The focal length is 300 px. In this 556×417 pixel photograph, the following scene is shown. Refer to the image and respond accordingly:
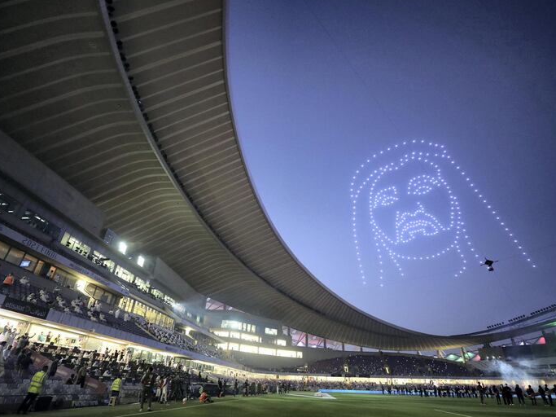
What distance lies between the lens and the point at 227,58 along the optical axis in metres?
22.9

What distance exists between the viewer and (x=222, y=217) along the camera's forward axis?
38368 millimetres

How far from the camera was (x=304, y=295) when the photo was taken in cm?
6023

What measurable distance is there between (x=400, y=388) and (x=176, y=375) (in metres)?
51.1

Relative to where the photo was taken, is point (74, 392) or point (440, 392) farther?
point (440, 392)

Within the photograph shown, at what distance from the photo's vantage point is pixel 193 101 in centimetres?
2511

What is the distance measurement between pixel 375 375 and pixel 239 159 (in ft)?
215

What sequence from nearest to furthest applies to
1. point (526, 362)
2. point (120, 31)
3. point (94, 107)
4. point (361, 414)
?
1. point (361, 414)
2. point (120, 31)
3. point (94, 107)
4. point (526, 362)

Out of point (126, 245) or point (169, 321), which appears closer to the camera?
point (126, 245)

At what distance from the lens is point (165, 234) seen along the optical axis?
39.1 m

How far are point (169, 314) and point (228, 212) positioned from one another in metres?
18.9

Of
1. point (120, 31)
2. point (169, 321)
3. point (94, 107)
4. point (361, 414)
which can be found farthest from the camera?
point (169, 321)

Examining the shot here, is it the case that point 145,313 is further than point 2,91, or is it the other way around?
point 145,313

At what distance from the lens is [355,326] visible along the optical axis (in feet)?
240

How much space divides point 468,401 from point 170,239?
37291 mm

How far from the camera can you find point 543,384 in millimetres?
53296

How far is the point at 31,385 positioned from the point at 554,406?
1145 inches

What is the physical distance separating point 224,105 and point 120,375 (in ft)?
71.5

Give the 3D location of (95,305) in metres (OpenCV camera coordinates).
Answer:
(-16.95, 9.01, 28.39)

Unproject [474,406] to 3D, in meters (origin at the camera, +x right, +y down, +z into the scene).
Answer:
(12.31, 12.43, 18.01)

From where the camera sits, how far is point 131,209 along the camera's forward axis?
3400cm

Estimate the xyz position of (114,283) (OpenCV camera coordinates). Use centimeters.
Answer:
(-1685, 780, 3140)

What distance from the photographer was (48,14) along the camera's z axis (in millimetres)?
17524
